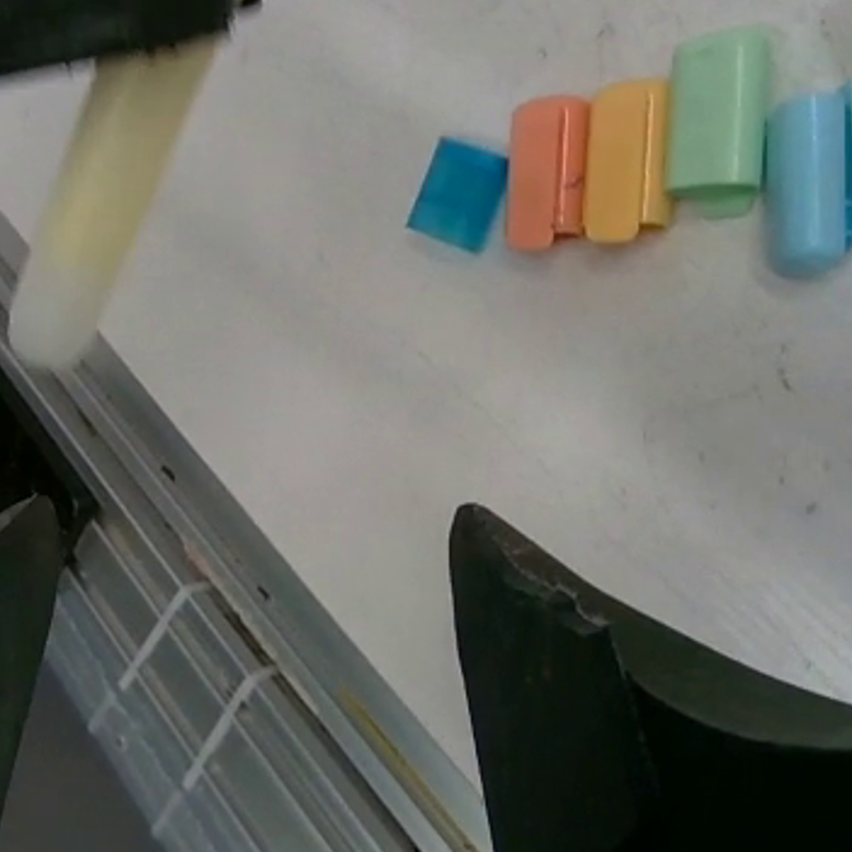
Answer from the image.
Measured sideways from the fingers, the position of the orange pen cap @ <547, 151> is 7.7 cm to the right.
The orange pen cap @ <547, 151> appears at a camera distance of 26.7 cm.
